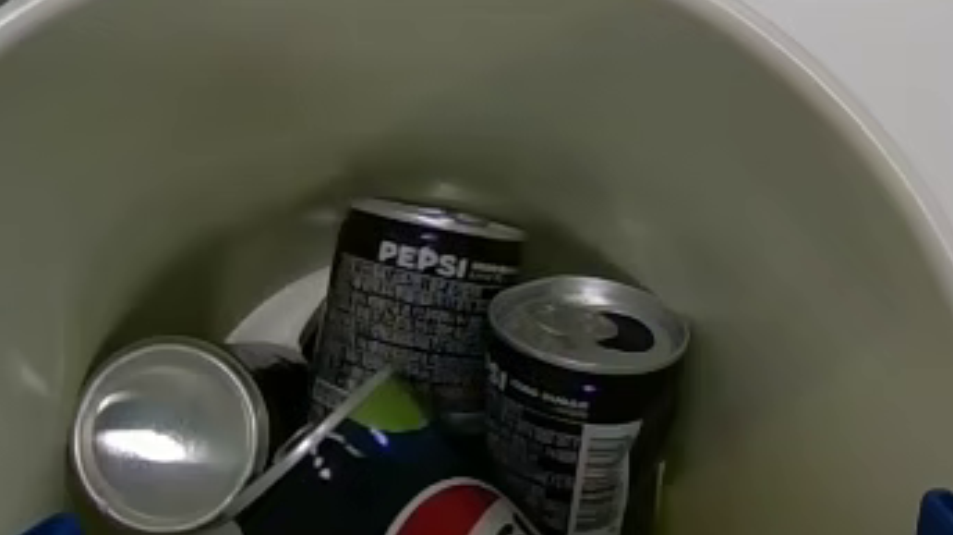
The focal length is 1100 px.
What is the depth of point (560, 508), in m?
0.276
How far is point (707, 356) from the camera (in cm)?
29.0
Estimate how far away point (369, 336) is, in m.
0.289
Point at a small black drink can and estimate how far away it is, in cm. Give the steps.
Location: (422, 295)
Edge pixels: (327, 302), (485, 334)
Apparent size = √((485 − 327)² + (334 − 302)²) = 161 px
Real size ≈ 4.4 cm
Depth = focal length × real size / apparent size = 1100 × 4.4 / 161 = 30.1 cm
